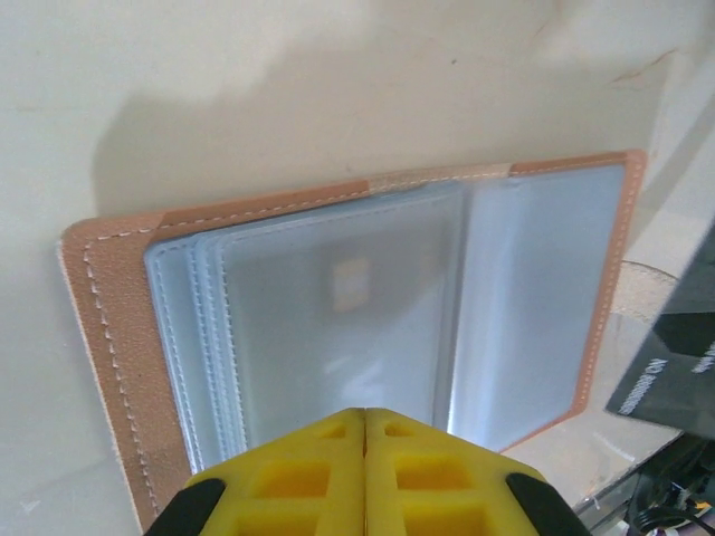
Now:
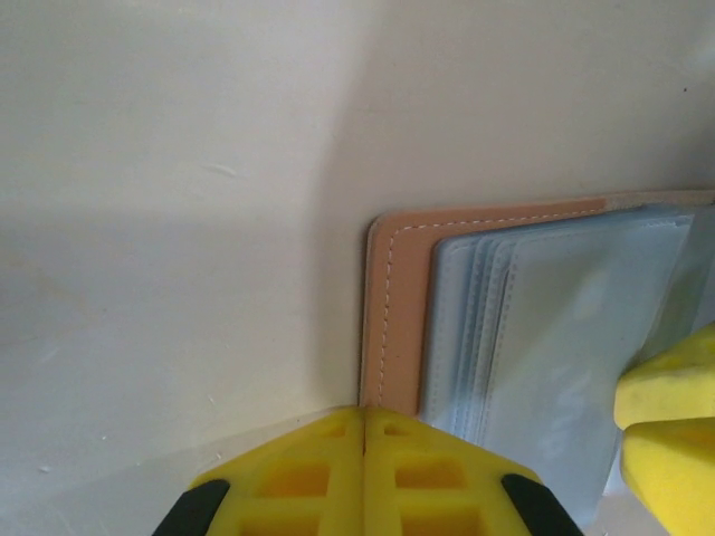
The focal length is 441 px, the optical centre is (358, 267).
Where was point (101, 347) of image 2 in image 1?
out of view
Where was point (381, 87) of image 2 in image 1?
[23, 86]
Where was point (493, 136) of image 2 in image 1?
[208, 129]
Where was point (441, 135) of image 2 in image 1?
[133, 134]
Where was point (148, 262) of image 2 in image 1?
out of view
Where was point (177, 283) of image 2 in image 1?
out of view
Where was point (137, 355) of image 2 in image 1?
out of view
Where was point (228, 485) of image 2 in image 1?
on the gripper
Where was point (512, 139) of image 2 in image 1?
[235, 129]
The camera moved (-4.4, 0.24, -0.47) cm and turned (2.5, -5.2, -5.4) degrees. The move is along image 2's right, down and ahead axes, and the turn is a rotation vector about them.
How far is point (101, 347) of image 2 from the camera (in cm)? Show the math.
Same point in image 1: out of view, so can't triangulate
Depth ~ 6.8 cm
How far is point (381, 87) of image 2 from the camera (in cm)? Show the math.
Same point in image 1: (23, 86)
Lens distortion: small
Without the rotation = (23, 86) rotated by (-2.5, 5.2, 5.4) degrees = (103, 92)
Parallax in x = 103 - 381 = -278 px
Pixels from centre = 103 - 358 = -255 px
Depth = (focal length * move right - pixels from centre * move ahead) / parallax = (441 * (-4.4) - (-255) * (-0.47)) / (-278) = (-1940.4 - 119.85) / (-278) = -2060.25 / (-278) = 7.4 cm
